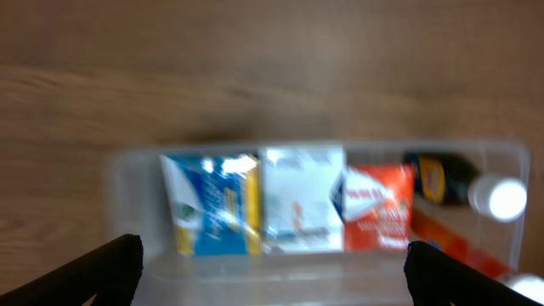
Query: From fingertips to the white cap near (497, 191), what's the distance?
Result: 7.4 in in a straight line.
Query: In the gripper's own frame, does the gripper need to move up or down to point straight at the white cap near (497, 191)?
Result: Shift down.
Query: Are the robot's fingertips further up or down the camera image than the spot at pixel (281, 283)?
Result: In the camera image, the robot's fingertips appear further up.
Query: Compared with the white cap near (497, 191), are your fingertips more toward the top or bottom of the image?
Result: The fingertips are nearer the bottom of the image than the white cap near (497, 191).
